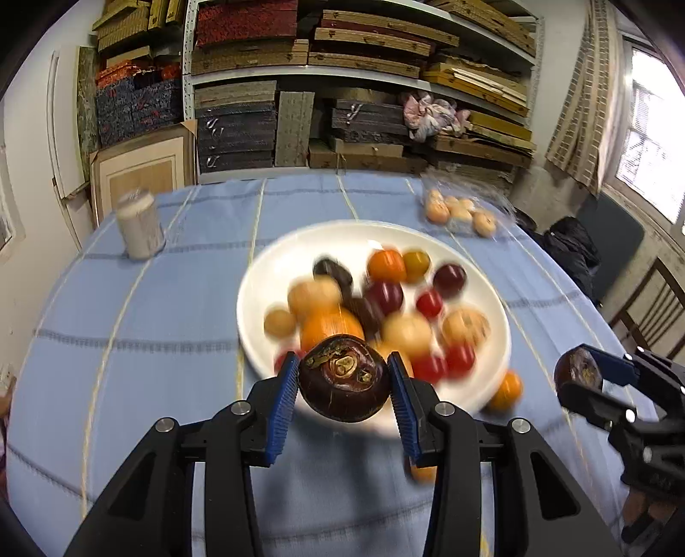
> From this photo, how wide is the glossy fruit at <343, 381>?
3.7 cm
> Measure the small orange fruit at <507, 390> to the smooth white plate at <266, 274>, straight line.
24.2 cm
> Which has the larger depth value, the glossy fruit at <343, 381> or the smooth white plate at <266, 274>?
The smooth white plate
> What's the depth of the pale jar at <139, 229> in this frame?
26.3 cm
